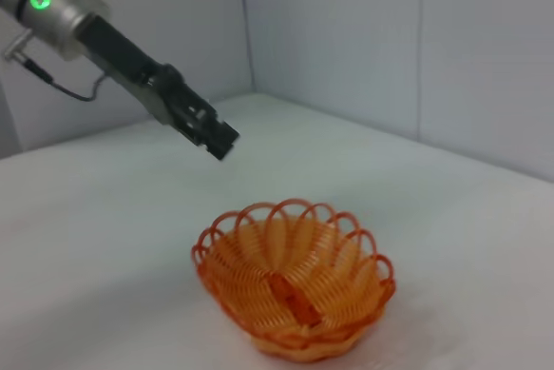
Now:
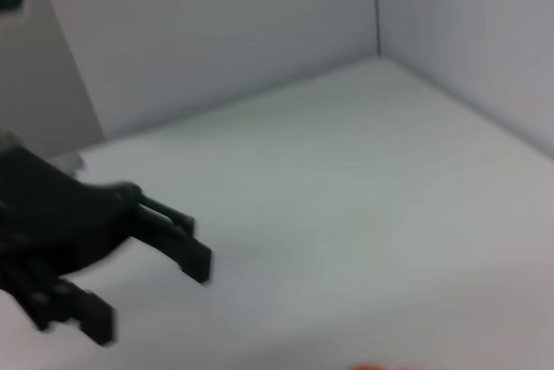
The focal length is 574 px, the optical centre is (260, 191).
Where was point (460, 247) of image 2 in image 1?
[322, 178]
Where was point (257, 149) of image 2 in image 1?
[158, 143]
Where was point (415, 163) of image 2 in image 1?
[287, 139]
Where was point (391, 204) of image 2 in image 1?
[271, 162]
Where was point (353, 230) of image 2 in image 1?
[243, 178]
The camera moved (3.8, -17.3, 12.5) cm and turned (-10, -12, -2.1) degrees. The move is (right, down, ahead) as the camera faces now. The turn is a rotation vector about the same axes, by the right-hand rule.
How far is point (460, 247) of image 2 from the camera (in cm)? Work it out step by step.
In image 1: (322, 178)
Lens distortion: small
With the camera's turn undone = (322, 178) rotated by (10, 12, 2.1) degrees = (454, 78)
Shift in y = 78 - 247 = -169 px
Pixels from centre = 78 - 191 = -113 px
Depth = (focal length * move down - pixels from centre * move ahead) / shift = (574 * (-17.3) - (-113) * 12.5) / (-169) = (-9930.2 - (-1412.5)) / (-169) = -8517.7 / (-169) = 50.4 cm
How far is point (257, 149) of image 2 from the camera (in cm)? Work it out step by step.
In image 1: (158, 143)
Lens distortion: small
With the camera's turn undone = (158, 143) rotated by (10, 12, 2.1) degrees = (282, 39)
Shift in y = 39 - 149 = -110 px
Pixels from centre = 39 - 191 = -152 px
Depth = (focal length * move down - pixels from centre * move ahead) / shift = (574 * (-17.3) - (-152) * 12.5) / (-110) = (-9930.2 - (-1900)) / (-110) = -8030.2 / (-110) = 73.0 cm
